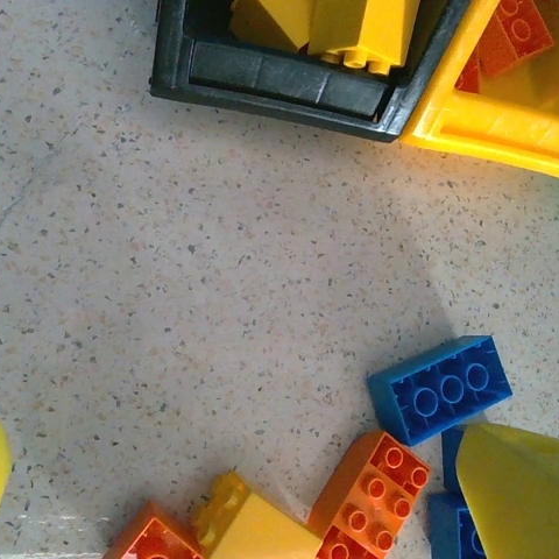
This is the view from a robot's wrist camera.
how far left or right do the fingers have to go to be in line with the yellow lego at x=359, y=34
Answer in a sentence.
Compared with the fingertips, the yellow lego at x=359, y=34 sits off to the side by 5.1 cm right.

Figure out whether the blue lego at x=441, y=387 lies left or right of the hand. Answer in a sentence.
Aligning the TCP with the blue lego at x=441, y=387 requires a shift to the right.

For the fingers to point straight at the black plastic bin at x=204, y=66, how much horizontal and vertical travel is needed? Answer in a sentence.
In the plane normal to the approach direction, the tool must move to align with the black plastic bin by 1.3 cm left and 6.6 cm up.

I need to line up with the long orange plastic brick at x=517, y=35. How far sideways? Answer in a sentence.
To line the gripper up with the long orange plastic brick at x=517, y=35, it needs to move 16.3 cm right.

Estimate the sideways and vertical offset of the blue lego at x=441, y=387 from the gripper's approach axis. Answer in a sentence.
The in-plane displacement from the gripper axis to the blue lego at x=441, y=387 amounts to 10.0 cm right and 7.1 cm down.

